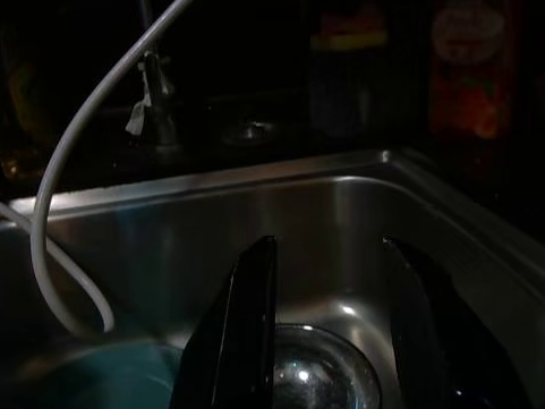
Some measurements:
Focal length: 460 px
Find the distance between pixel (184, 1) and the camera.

I'd say 15.4 inches.

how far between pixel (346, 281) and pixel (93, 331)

About 10.7 inches.

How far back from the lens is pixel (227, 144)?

Somewhere near 21.5 inches.

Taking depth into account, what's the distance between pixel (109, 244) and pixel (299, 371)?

Looks like 9.4 inches.

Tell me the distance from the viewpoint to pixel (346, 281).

Its depth is about 20.9 inches.

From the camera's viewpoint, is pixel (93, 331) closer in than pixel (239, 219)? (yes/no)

Yes

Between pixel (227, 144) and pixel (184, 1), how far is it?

Around 7.4 inches, point to point.

